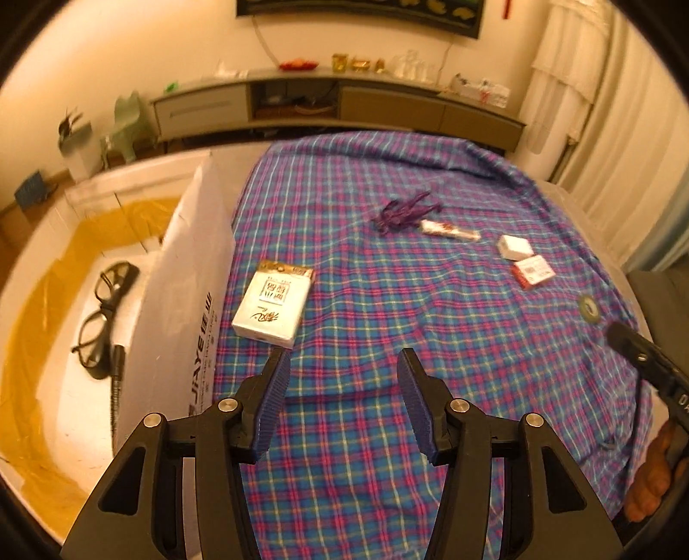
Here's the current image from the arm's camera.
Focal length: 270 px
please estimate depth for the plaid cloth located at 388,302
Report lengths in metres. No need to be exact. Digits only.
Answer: 0.26
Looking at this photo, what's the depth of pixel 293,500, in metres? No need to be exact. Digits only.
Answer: 0.15
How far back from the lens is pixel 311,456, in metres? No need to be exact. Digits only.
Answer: 0.17
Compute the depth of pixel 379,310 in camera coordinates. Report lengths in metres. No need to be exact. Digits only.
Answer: 0.25
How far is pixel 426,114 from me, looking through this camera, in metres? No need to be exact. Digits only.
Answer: 1.19
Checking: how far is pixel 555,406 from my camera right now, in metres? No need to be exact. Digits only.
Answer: 0.19
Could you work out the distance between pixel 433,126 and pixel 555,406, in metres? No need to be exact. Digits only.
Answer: 1.51
